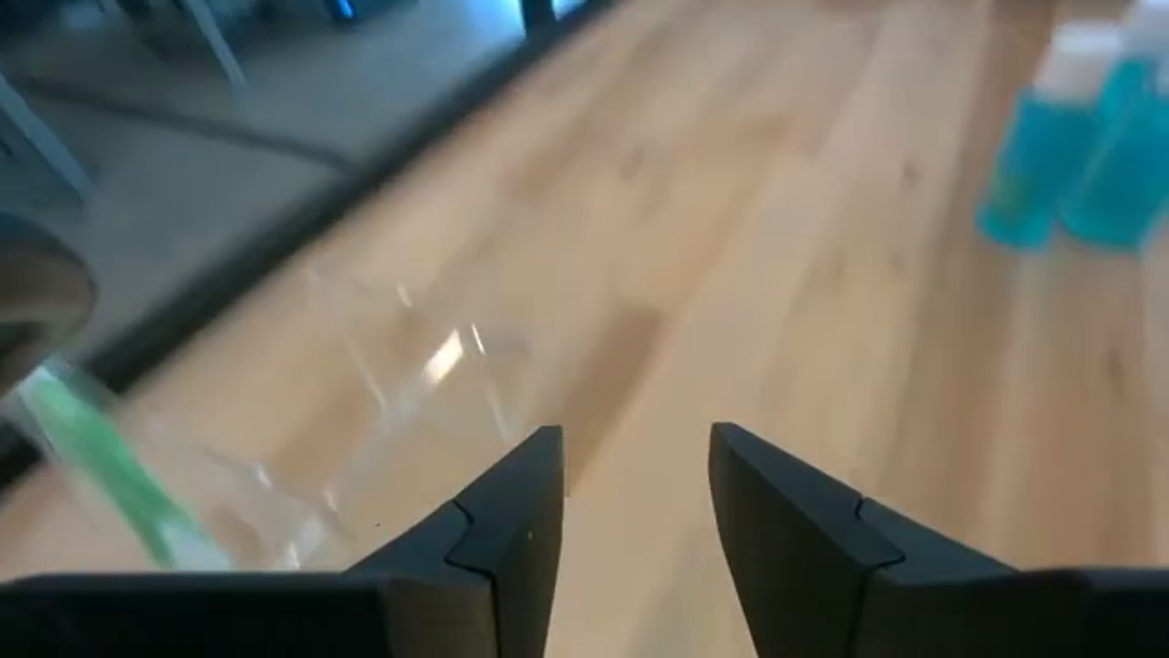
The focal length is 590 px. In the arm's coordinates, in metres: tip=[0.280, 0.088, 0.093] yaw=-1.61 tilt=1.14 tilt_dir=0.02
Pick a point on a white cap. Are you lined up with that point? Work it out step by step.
White cap: pixel (1085, 46)
Going straight down, the gripper lands at: (665, 639)
Offset right in the image ≈ 0.177 m
Offset up in the image ≈ 0.168 m
Image right, in the arm's axes = (cos(yaw), sin(yaw)) = (cos(-1.61), sin(-1.61)) = (-0.039, -0.999)
Image up, in the arm's axes = (-sin(yaw), cos(yaw)) = (0.999, -0.039)
Move = offset right × image right + offset up × image up = 0.177 × (-0.039, -0.999) + 0.168 × (0.999, -0.039) = (0.161, -0.183) m
Target = tip + move = (0.280, 0.088) + (0.161, -0.183) = (0.441, -0.095) m
Distance to move = √(0.161² + (-0.183)²) = 0.244 m
Lined up (within 0.02 m)? 0.244 ≥ 0.02, so no
